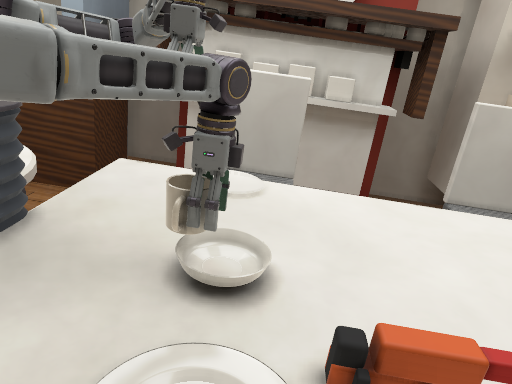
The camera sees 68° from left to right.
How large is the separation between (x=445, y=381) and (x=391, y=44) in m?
2.461

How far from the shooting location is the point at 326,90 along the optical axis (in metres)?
2.621

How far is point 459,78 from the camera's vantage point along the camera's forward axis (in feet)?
9.785

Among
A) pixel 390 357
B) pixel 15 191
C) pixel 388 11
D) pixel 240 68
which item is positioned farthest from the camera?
pixel 388 11

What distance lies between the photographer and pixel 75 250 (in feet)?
2.353

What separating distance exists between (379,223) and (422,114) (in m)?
1.884

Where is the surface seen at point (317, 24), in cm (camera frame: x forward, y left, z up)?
(282.4, -46.2, 125.9)

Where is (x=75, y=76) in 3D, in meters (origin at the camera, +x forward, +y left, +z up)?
(0.378, 0.182, 0.116)

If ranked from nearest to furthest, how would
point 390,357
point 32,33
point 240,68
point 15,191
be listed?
1. point 32,33
2. point 390,357
3. point 240,68
4. point 15,191

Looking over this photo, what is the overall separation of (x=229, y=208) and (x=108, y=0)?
2496 mm

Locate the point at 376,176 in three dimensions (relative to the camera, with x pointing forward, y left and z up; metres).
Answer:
(3.563, -1.142, 0.147)

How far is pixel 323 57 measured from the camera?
8.593 feet

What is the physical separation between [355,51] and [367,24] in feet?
0.594

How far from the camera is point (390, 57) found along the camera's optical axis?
8.452 ft

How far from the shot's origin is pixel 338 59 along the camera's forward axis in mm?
2614

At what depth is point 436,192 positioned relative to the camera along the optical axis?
11.670 feet

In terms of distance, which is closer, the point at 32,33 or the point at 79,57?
the point at 32,33

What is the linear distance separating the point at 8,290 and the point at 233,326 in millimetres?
357

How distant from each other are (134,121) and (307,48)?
1857mm

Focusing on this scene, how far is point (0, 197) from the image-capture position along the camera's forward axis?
72.2cm

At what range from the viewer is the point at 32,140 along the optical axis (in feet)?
8.951

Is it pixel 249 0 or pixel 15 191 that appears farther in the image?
pixel 249 0

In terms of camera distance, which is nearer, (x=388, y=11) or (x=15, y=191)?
(x=15, y=191)
